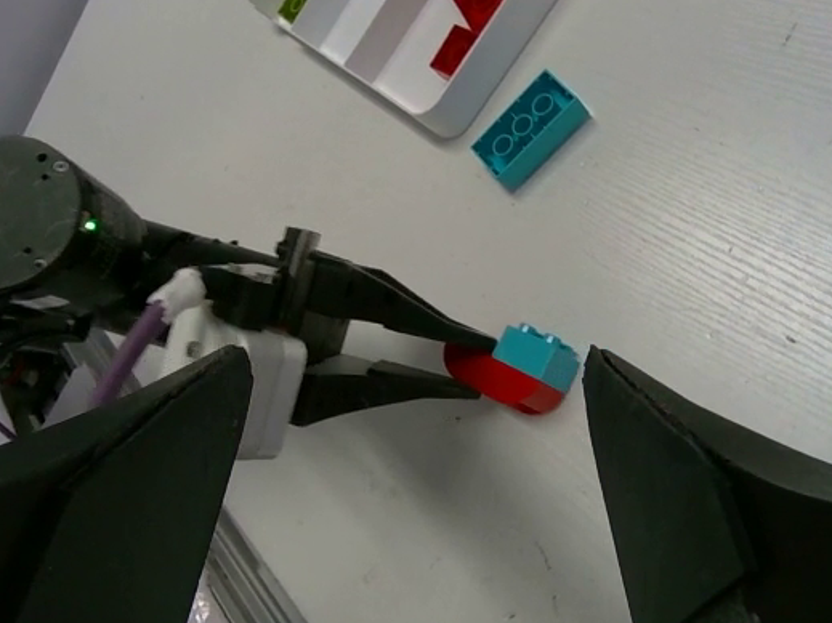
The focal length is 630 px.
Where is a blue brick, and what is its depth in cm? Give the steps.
Position in the image: (544, 117)
Opposite edges: (490, 170), (569, 91)
Apparent size = sqrt((569 - 490)^2 + (170 - 91)^2) = 112 px
True size ≈ 6.4 cm
Depth = focal length * true size / apparent size = 630 * 6.4 / 112 = 36.0 cm
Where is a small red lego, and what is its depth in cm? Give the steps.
Position in the image: (462, 37)
Opposite edges: (439, 71), (467, 28)
Apparent size = sqrt((467 - 439)^2 + (71 - 28)^2) = 51 px
True size ≈ 3.2 cm
Depth = focal length * true size / apparent size = 630 * 3.2 / 51 = 39.5 cm
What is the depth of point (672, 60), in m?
0.346
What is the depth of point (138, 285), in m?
0.262
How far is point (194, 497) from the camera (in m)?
0.118
